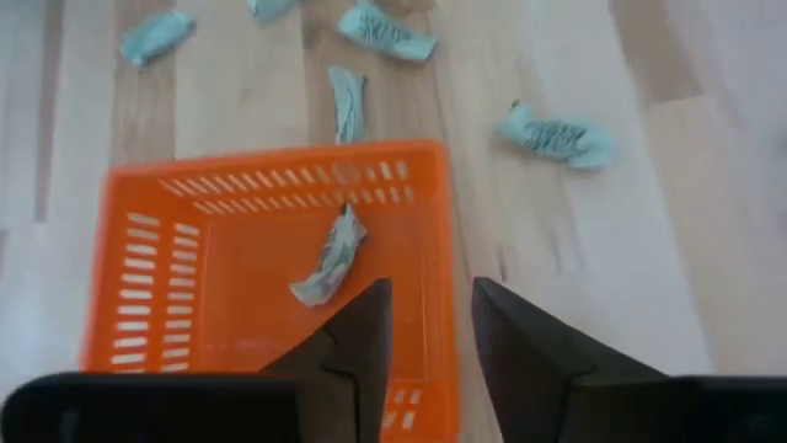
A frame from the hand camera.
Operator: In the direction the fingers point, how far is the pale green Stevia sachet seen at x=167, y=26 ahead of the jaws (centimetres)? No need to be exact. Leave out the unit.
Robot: 19
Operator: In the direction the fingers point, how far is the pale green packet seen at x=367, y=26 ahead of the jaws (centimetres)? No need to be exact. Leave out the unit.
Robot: 17
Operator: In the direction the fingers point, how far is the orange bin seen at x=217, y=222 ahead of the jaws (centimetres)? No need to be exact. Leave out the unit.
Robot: 11
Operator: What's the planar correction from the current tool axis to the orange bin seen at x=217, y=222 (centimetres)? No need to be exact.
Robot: 11 to the left; 2 down
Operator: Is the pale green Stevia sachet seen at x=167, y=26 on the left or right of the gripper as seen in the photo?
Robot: left
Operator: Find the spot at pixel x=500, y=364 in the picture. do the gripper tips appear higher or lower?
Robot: higher
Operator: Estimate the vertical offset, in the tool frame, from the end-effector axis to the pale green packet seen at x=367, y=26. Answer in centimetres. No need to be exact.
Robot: 8 up
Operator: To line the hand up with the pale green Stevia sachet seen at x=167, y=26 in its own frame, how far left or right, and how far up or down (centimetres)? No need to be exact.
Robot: 16 to the left; 9 up
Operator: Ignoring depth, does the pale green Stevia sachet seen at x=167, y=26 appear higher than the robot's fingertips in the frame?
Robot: yes
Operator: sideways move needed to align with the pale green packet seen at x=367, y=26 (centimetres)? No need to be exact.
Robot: 3 to the left
